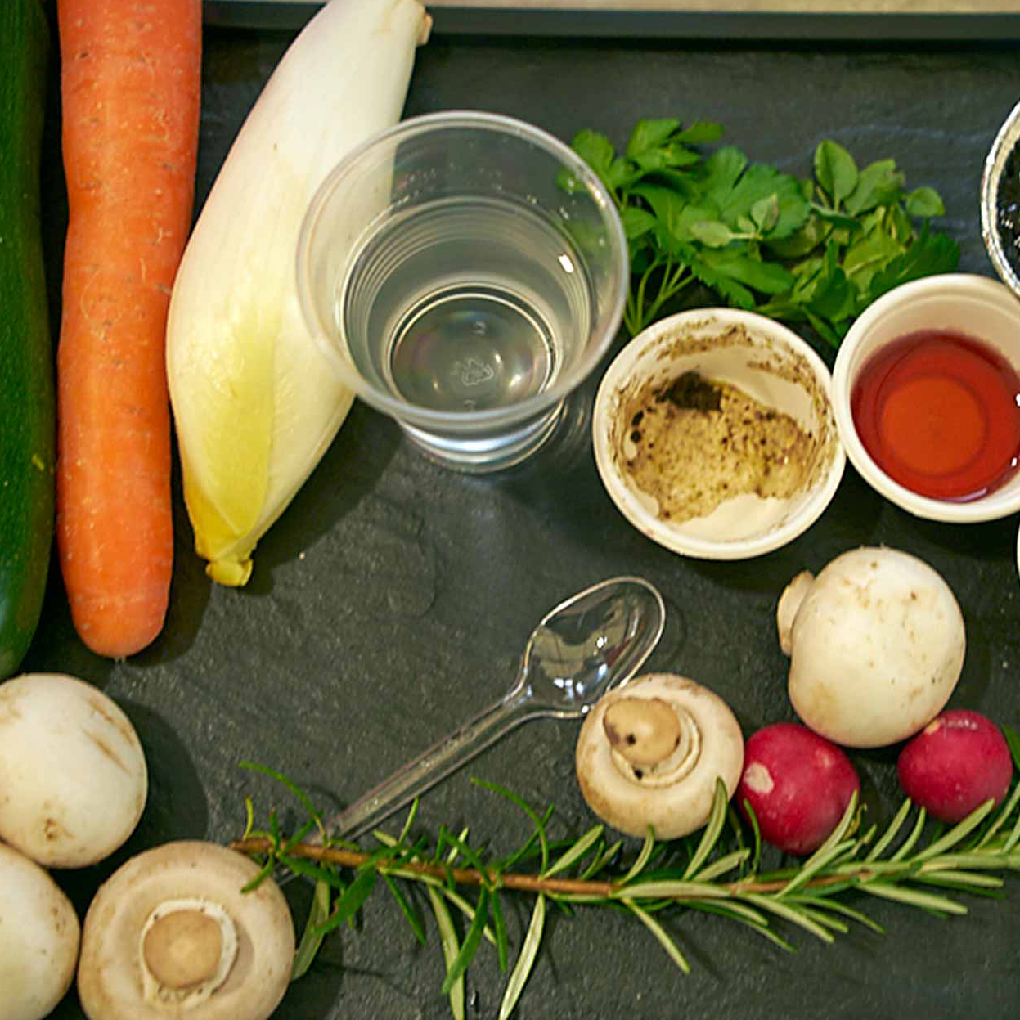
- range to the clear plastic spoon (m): 0.39
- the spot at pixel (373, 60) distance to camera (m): 0.40
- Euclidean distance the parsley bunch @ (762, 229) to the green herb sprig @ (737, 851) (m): 0.14
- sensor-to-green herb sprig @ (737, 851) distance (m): 0.37
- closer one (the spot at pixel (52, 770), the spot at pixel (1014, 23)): spot at pixel (52, 770)
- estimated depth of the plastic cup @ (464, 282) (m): 0.40
